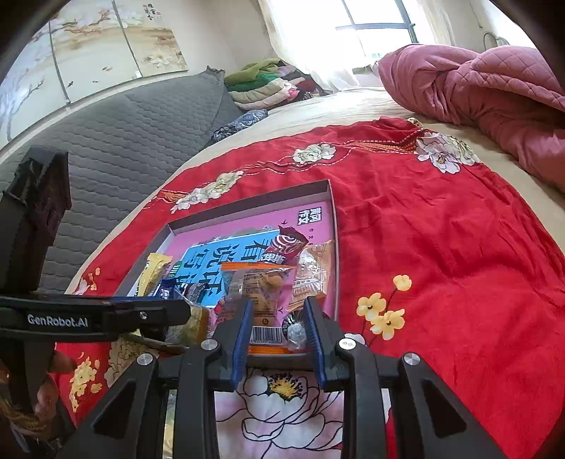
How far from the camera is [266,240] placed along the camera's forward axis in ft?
0.88

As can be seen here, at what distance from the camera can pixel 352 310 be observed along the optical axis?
0.16 m

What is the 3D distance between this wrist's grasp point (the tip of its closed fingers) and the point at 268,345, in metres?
0.04

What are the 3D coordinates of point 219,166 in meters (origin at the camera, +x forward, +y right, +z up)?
(0.591, -0.180, 0.237)

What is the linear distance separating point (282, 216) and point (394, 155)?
0.739ft

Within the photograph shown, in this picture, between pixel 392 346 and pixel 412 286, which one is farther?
pixel 412 286

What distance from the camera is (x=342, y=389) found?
0.07 m

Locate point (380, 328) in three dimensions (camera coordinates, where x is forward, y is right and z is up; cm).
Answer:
(13.8, 7.3, -5.9)

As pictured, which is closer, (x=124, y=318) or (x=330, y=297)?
(x=124, y=318)

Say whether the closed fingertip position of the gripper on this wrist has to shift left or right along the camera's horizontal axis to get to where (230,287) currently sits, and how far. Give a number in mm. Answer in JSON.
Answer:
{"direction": "left", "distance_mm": 38}

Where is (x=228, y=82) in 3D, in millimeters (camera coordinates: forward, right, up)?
(1452, -450, 1441)

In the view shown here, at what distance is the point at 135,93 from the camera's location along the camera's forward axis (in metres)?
0.73

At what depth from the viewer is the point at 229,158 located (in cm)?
60.4

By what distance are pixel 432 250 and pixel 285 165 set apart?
329mm

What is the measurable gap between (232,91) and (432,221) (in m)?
1.97

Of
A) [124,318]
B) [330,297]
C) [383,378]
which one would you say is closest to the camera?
[383,378]

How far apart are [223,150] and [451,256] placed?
0.86 meters

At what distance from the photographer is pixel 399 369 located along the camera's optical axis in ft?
0.21

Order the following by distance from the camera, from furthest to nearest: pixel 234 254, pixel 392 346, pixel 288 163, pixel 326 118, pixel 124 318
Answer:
pixel 326 118, pixel 288 163, pixel 234 254, pixel 392 346, pixel 124 318

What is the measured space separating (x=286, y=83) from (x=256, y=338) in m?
2.01

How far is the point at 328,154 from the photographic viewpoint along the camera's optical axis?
402 mm

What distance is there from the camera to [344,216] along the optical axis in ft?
0.81

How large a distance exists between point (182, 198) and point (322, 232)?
441mm

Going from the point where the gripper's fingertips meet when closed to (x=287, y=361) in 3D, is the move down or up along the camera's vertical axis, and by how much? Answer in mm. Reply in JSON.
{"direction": "down", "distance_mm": 36}

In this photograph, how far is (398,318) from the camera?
137 millimetres

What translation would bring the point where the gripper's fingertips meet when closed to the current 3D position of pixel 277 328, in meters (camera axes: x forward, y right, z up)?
(0.014, -0.003, -0.020)

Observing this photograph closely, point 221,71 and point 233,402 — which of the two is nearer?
point 233,402
